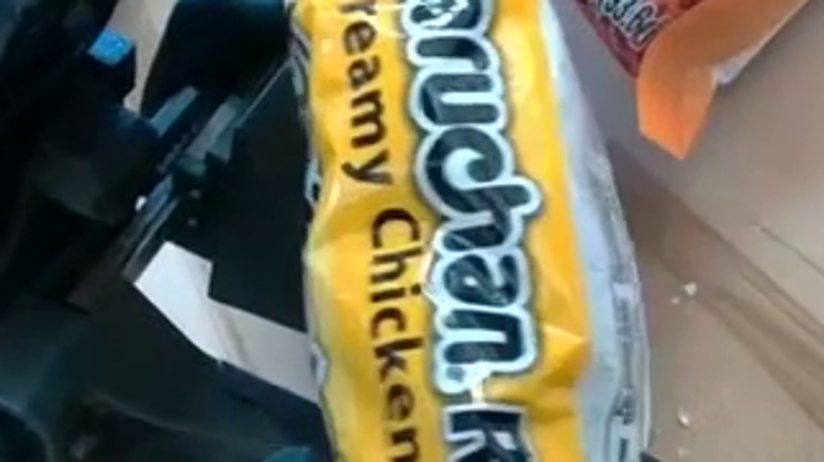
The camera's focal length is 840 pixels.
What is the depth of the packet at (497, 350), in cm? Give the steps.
Actual span ≈ 3.5 cm
Edges: (316, 360), (644, 343)
Span in pixels = √((644 - 316)² + (360 - 343)²) = 328 px
Distance from the camera = focal length × actual span / span in pixels = 840 × 3.5 / 328 = 9.0 cm
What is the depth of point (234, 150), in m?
0.190
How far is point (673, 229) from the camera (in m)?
0.165
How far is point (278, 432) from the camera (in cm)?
16.3
